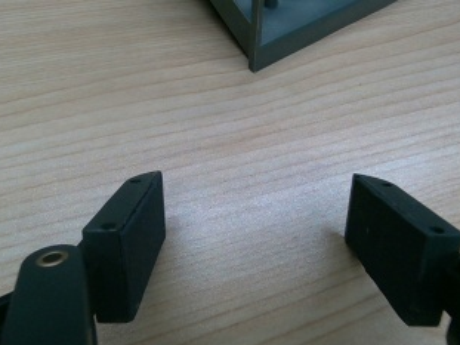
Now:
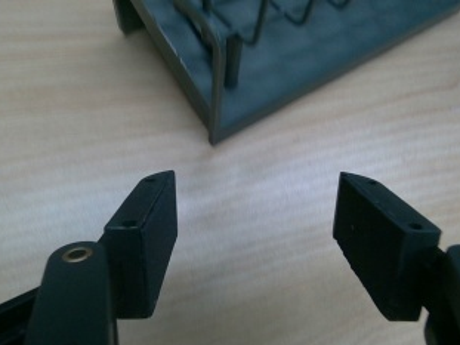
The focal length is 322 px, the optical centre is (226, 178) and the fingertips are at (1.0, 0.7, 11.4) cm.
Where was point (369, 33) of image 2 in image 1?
out of view
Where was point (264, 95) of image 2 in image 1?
[308, 14]
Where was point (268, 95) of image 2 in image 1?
[312, 14]
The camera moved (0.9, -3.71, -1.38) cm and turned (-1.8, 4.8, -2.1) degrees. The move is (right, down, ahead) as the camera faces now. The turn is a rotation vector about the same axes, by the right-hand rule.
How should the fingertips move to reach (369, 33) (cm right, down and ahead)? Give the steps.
In image 1: out of view, so can't triangulate
Depth by eye: about 19.0 cm
Right of the camera = (x - centre x) * depth / focal length = (369 - 226) * 19.0 / 322 = 8.4 cm
Down from the camera = (y - centre y) * depth / focal length = (33 - 178) * 19.0 / 322 = -8.6 cm
From the fingertips = (right, down, depth) - fingertips = (8.4, -8.6, 19.0) - (1.0, 0.7, 11.4) = (7.4, -9.3, 7.6) cm
Would the fingertips close on that exact spot? no
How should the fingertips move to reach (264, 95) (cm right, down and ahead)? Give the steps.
In image 1: (308, 14)
Lens distortion: small
Without the rotation = (308, 14) rotated by (1.8, -4.8, 2.1) degrees = (287, 7)
Shift in y = 7 - 95 = -88 px
Pixels from centre = 7 - 178 = -171 px
Depth = (focal length * move down - pixels from centre * move ahead) / shift = (322 * (-3.71) - (-171) * (-1.38)) / (-88) = (-1194.62 - 235.98) / (-88) = -1430.6 / (-88) = 16.3 cm
Right of the camera = (x - centre x) * depth / focal length = (264 - 226) * 16.3 / 322 = 1.9 cm
Down from the camera = (y - centre y) * depth / focal length = (95 - 178) * 16.3 / 322 = -4.2 cm
From the fingertips = (right, down, depth) - fingertips = (1.9, -4.2, 16.3) - (1.0, 0.7, 11.4) = (0.9, -4.9, 4.9) cm
Would the fingertips close on that exact spot? no
